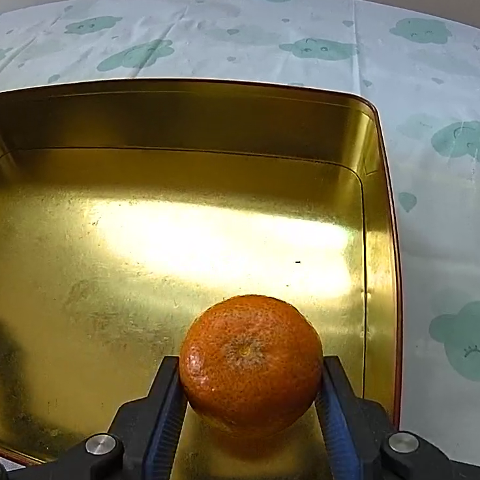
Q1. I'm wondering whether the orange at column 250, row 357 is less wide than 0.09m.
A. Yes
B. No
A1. A. Yes

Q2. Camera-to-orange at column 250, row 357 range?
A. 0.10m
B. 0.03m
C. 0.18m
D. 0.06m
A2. A. 0.10m

